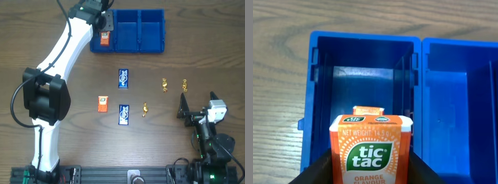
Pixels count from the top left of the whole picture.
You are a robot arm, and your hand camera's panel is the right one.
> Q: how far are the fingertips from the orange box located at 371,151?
Approx. 2.2 centimetres.
